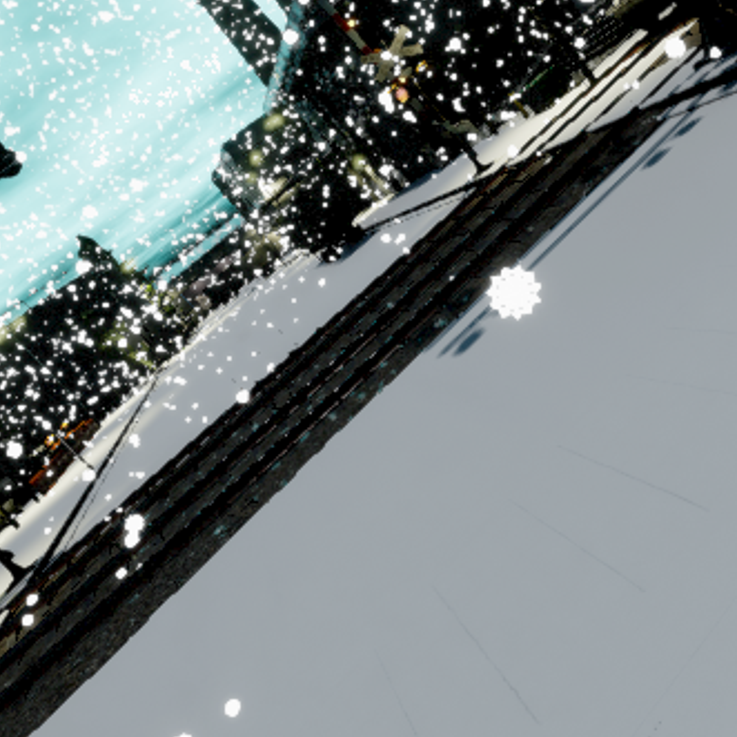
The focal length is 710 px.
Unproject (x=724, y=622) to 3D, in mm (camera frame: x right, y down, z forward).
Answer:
(1696, 1172, 3422)

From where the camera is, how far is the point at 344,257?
116 ft

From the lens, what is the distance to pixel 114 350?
76371mm

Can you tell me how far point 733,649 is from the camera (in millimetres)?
3282

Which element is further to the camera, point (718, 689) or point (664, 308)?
point (664, 308)

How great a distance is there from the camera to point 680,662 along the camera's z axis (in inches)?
136

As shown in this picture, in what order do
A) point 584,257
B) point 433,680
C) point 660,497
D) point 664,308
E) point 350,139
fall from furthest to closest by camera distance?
point 350,139, point 584,257, point 664,308, point 433,680, point 660,497

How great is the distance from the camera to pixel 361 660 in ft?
18.6

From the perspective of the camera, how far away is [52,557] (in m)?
21.0

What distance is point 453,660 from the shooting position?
4833 millimetres

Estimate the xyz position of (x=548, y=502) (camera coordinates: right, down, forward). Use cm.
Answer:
(134, 93, 531)

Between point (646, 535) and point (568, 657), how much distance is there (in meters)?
0.80

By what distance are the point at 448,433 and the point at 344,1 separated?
29234 mm

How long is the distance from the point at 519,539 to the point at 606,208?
20.8 ft

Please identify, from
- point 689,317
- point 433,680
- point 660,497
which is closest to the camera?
point 660,497

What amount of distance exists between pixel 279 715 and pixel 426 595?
141 cm

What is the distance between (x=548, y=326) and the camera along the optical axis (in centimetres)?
797

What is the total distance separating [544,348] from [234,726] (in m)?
4.28

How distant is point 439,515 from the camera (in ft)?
21.2

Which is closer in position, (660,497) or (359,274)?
(660,497)

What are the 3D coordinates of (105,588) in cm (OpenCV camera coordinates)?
(-409, 335, 1317)

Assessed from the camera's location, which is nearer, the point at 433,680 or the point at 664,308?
the point at 433,680

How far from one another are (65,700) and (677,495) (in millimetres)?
8729
